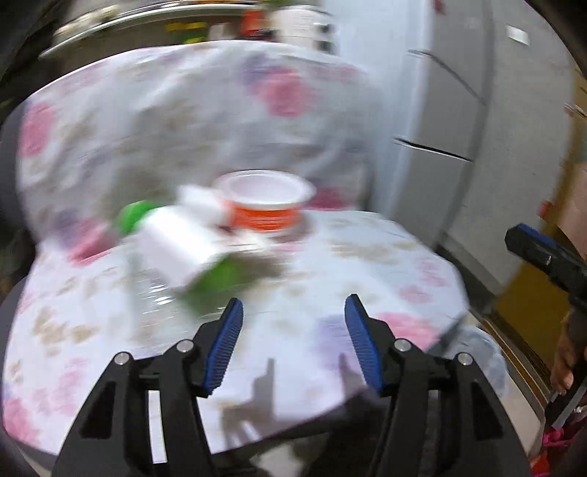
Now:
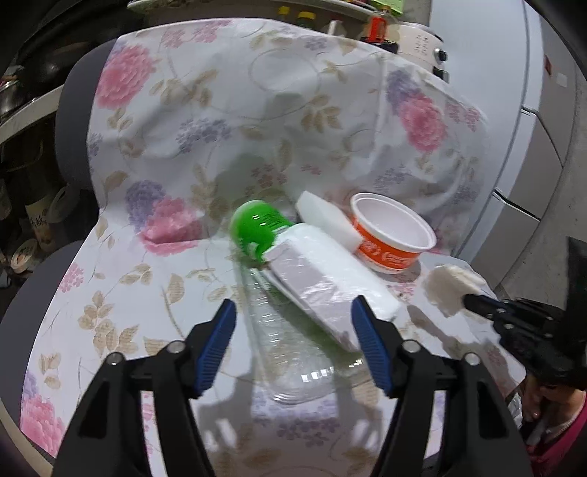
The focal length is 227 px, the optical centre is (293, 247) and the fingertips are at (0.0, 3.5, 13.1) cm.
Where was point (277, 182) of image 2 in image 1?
[158, 183]
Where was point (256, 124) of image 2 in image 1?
[131, 140]
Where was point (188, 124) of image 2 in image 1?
[83, 155]
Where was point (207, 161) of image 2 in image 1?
[101, 181]
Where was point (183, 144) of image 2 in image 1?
[82, 172]
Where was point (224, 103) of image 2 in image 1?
[105, 131]
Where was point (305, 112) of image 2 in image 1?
[168, 118]
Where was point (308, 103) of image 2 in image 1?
[169, 110]
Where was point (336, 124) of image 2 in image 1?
[197, 119]
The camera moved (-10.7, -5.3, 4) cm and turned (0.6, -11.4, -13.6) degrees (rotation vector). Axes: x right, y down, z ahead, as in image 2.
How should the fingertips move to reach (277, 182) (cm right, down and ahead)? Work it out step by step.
Same point in image 1: (158, 183)
Lens distortion: too large to triangulate
Depth by eye: about 32.3 cm
Right of the camera: about -2.3 cm
Down from the camera: about -9.5 cm
From the fingertips = (right, down, depth) - fingertips = (-2.3, -9.5, 32.3) - (0.0, 3.5, 13.1) = (-2.3, -13.0, 19.2) cm
Is that point where the fingertips would close? no
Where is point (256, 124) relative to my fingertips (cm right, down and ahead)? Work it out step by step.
Same point in image 1: (131, 140)
Lens distortion: too large to triangulate
Depth by eye: about 25.9 cm
Right of the camera: about -4.7 cm
Down from the camera: about -15.9 cm
From the fingertips = (right, down, depth) - fingertips = (-4.7, -15.9, 25.9) - (0.0, 3.5, 13.1) = (-4.7, -19.4, 12.8) cm
Is that point where the fingertips would close? no
